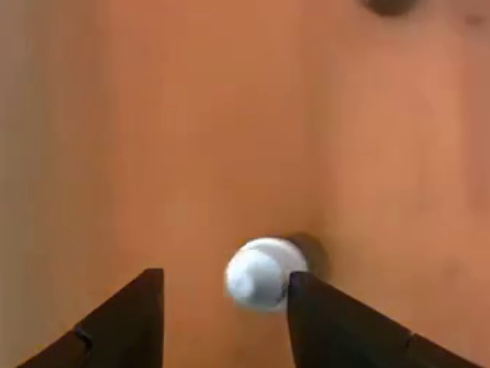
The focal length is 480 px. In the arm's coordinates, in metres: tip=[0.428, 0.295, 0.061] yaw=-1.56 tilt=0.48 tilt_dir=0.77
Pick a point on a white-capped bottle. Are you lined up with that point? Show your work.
White-capped bottle: pixel (264, 274)
Where the gripper would land: (249, 286)
Gap right in the image: about 0.004 m
Gap up in the image: about 0.003 m
Image right, in the arm's axes = (cos(yaw), sin(yaw)) = (cos(-1.56), sin(-1.56)) = (0.011, -1.000)
Image up, in the arm's axes = (-sin(yaw), cos(yaw)) = (1.000, 0.011)
Move = gap right * image right + gap up * image up = 0.004 * (0.011, -1.000) + 0.003 * (1.000, 0.011) = (0.003, -0.004) m
Goal = tip + move = (0.428, 0.295) + (0.003, -0.004) = (0.431, 0.291) m
Length of the move = sqrt(0.003^2 + (-0.004)^2) = 0.005 m
Lined up (within 0.02 m)? 0.005 < 0.02, so yes
